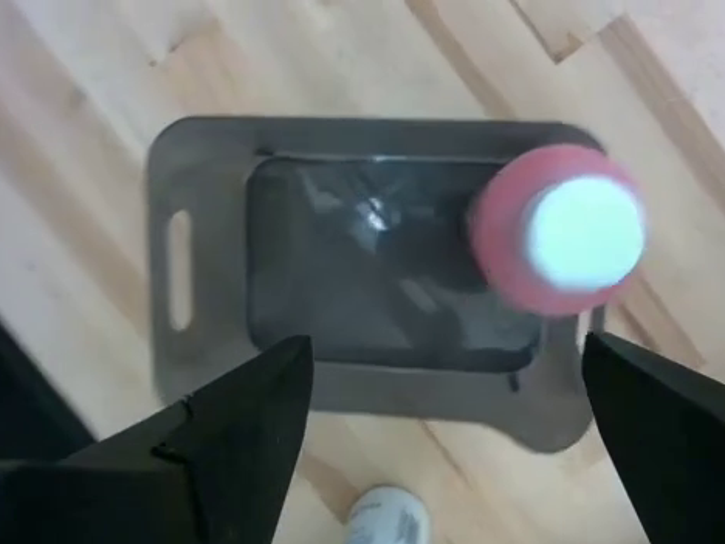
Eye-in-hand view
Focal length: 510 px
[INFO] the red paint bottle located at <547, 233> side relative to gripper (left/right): right
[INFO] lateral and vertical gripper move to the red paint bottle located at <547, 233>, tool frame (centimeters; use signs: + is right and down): (2, -2)
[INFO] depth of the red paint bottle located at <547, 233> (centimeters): 13
